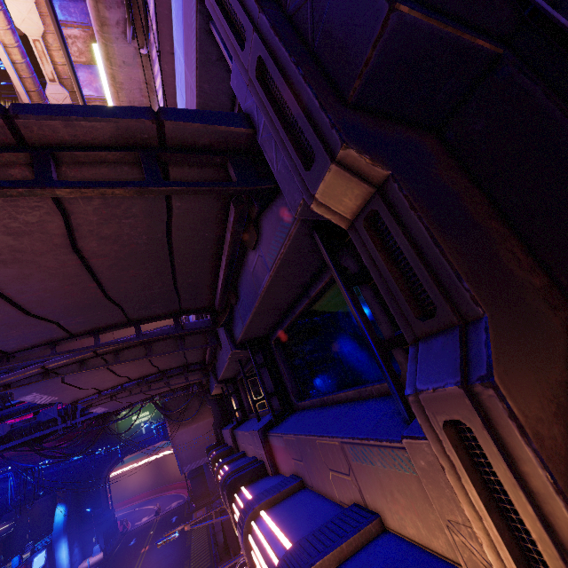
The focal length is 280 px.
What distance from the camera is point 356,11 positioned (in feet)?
3.77

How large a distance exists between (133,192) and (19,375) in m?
5.48

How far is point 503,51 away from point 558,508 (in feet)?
5.42

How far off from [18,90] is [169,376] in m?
11.8

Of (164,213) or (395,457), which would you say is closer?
(395,457)

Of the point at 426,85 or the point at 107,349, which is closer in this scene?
the point at 426,85

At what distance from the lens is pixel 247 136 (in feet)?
7.46

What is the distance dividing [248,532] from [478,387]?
377 centimetres

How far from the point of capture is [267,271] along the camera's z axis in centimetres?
314

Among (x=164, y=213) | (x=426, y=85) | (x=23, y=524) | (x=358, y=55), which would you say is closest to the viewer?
(x=358, y=55)

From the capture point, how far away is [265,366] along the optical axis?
5.64 meters

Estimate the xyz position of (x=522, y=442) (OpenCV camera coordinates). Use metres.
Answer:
(0.68, 0.45, 0.81)

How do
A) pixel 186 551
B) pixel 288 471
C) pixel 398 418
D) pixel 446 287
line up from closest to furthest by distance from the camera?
pixel 446 287 → pixel 398 418 → pixel 288 471 → pixel 186 551

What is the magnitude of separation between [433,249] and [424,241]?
0.05m

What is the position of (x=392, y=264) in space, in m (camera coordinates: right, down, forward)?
(0.51, -0.09, 1.32)

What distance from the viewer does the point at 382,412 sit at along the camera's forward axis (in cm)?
236

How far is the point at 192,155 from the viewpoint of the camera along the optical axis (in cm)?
225

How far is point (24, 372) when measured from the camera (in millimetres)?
5234

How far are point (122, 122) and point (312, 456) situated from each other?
11.9 feet

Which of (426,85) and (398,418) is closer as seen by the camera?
(426,85)

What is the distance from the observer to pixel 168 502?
5569 centimetres

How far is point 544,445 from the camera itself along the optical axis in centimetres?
80

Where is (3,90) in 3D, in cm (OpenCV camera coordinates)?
(-7740, -5336, 7850)
